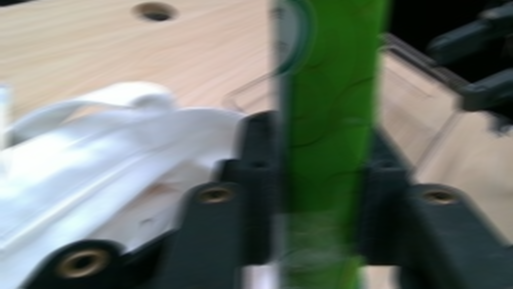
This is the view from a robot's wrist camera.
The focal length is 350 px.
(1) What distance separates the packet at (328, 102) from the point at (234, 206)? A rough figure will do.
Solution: 3 cm
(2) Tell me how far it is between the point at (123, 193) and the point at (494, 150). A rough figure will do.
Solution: 45 cm
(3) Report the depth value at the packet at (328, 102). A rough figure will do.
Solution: 8 cm
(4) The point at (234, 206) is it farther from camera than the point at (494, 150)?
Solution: no
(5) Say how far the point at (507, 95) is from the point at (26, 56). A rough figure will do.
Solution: 44 cm
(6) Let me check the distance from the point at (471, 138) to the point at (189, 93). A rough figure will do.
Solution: 37 cm
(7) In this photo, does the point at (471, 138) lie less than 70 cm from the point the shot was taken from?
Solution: yes
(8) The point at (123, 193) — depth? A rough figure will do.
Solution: 24 cm
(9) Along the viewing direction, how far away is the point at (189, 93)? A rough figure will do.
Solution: 40 cm
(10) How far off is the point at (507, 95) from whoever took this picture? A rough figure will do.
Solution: 21 cm
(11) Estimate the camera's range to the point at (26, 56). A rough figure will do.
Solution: 38 cm
